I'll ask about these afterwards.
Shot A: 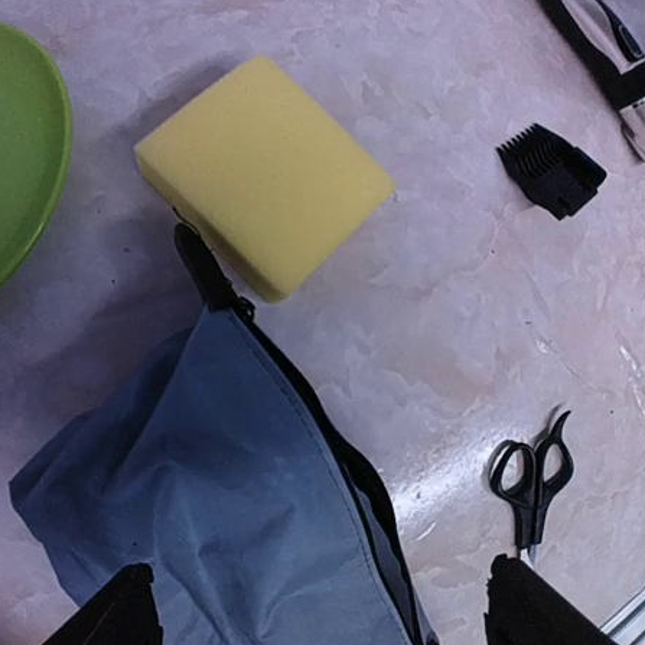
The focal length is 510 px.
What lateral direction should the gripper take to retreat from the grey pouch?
right
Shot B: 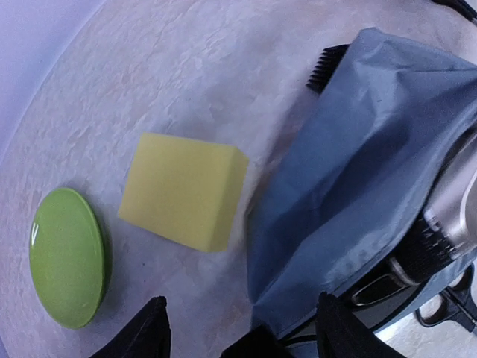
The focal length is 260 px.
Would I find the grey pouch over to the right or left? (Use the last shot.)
right
